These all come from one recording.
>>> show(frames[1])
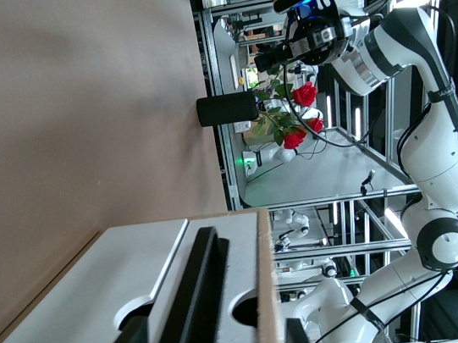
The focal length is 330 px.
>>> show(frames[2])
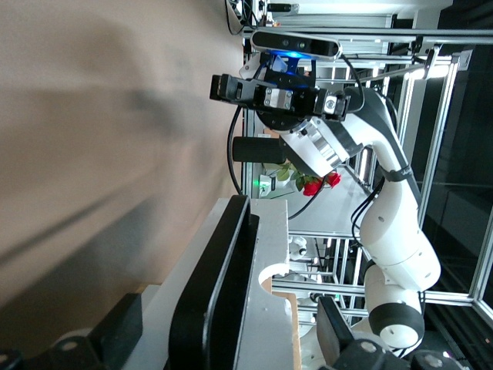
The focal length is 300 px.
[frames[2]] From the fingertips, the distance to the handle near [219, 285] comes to two centimetres.
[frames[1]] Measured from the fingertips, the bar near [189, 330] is three centimetres away.
